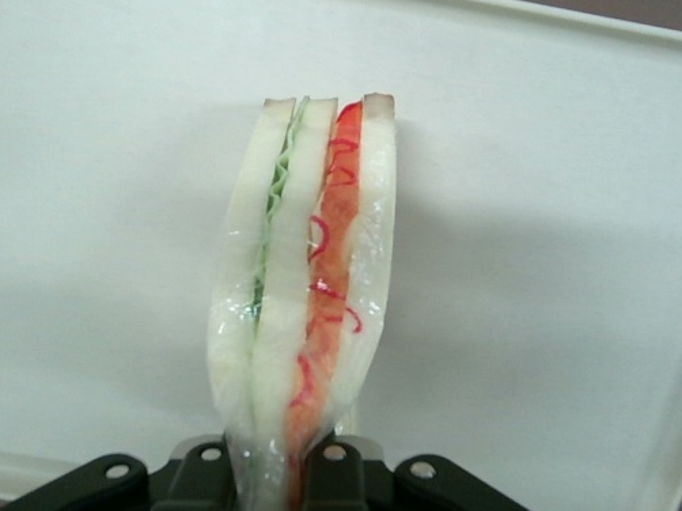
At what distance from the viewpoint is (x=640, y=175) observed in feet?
0.75

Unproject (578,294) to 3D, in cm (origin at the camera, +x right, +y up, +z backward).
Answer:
(10.8, -1.8, -24.3)

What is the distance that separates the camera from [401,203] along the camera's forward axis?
23.2 centimetres

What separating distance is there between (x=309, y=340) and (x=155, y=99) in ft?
0.48

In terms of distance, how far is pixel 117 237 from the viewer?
23.6 cm

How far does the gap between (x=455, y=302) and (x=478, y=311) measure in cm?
1.2

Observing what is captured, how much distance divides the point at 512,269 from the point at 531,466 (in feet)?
0.34

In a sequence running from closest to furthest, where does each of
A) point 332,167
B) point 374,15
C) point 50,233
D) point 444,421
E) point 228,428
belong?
point 228,428, point 332,167, point 374,15, point 50,233, point 444,421

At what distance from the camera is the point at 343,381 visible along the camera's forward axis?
0.413 ft

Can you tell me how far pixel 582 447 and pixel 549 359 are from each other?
0.05 m

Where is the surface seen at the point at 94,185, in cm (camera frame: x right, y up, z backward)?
(-10.9, 3.1, -22.9)

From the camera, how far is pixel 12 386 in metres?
0.26

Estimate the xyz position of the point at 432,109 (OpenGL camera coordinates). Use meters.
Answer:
(0.038, 0.061, -0.221)

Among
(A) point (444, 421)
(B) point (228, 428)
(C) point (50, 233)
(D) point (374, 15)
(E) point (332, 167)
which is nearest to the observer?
(B) point (228, 428)

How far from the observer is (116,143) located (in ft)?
0.74

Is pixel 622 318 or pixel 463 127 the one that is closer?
pixel 463 127

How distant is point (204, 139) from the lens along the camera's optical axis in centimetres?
22.4

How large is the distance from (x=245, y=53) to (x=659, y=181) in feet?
0.61

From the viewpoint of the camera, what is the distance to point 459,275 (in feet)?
0.79

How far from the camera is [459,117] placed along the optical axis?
222mm

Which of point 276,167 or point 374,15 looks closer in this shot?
point 276,167

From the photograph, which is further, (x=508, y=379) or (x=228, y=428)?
(x=508, y=379)

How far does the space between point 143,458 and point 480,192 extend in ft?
0.69
